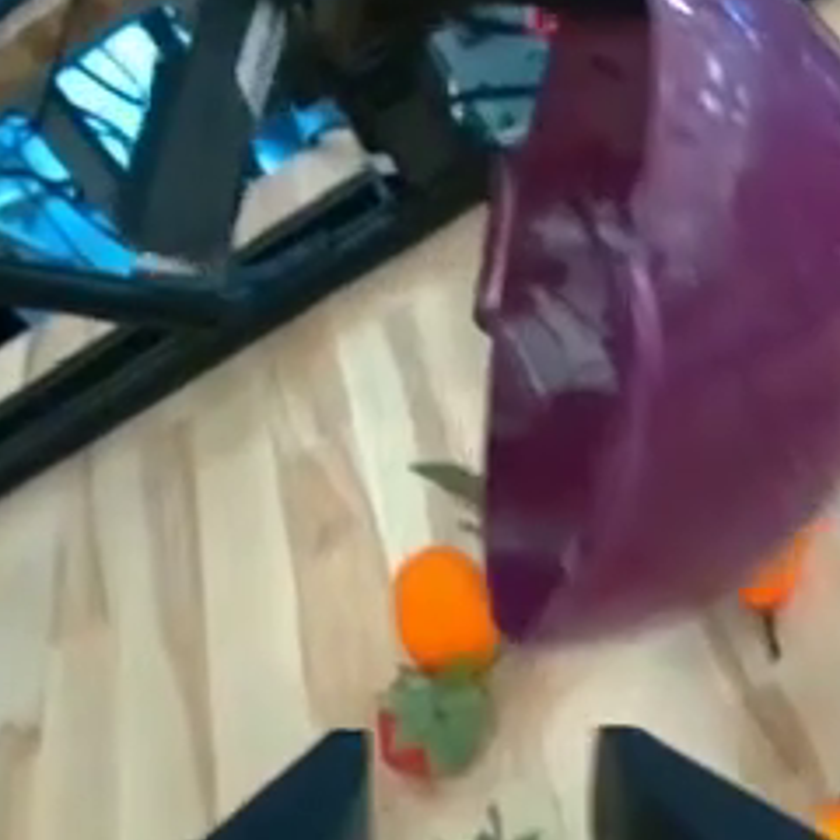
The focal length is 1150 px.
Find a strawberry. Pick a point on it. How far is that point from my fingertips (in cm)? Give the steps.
Where the fingertips would meet: at (507, 789), depth ≈ 10.9 cm
Strawberry: at (428, 729), depth ≈ 36.4 cm
Forward = object depth - fingertip depth = 36.4 - 10.9 = 25.5 cm
Right of the fingertips ≈ 0.0 cm
Down from the fingertips ≈ 2.4 cm
Distance = √(forward² + right² + down²) = √(25.5² + 0.0² + 2.4²) = 25.6 cm
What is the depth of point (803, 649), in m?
0.34
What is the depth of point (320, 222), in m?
0.63
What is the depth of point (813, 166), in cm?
17.5
